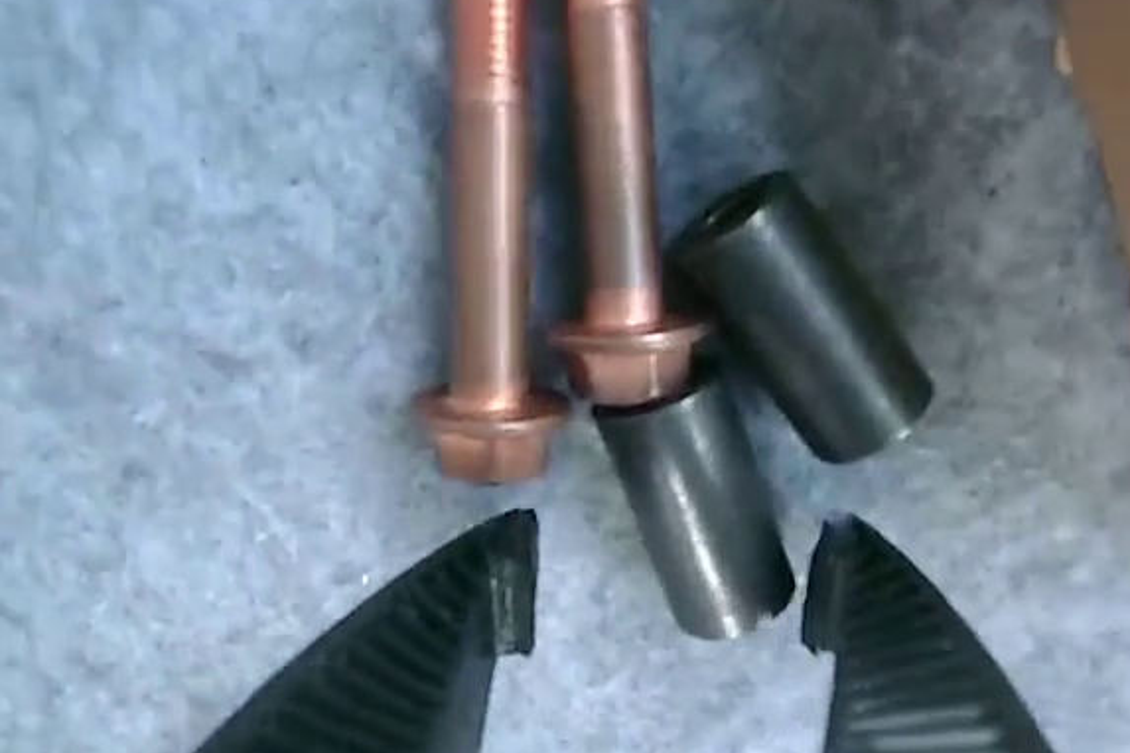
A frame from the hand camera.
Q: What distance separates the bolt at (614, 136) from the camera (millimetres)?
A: 103
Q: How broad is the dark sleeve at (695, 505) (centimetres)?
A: 1.7
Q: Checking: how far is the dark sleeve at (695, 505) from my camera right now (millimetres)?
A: 109
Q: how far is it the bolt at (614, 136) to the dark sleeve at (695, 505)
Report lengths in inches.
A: 1.8
